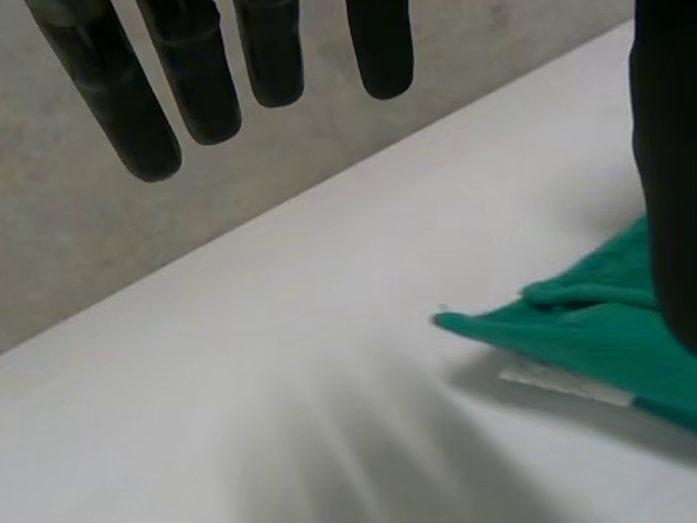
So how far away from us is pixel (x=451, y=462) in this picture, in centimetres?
Pixel (x=451, y=462) is at a depth of 23.5 cm.
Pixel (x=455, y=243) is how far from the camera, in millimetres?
Pixel (x=455, y=243) has a depth from the camera of 404 mm.
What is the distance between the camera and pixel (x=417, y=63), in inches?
Measured from the camera, pixel (x=417, y=63) is 27.2 in away.
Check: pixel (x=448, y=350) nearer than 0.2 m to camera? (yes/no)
no
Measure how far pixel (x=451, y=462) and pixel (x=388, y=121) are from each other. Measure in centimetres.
The estimated distance from pixel (x=388, y=121) to pixel (x=451, y=462) is 51.6 cm.
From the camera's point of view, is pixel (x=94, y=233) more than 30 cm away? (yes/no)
yes
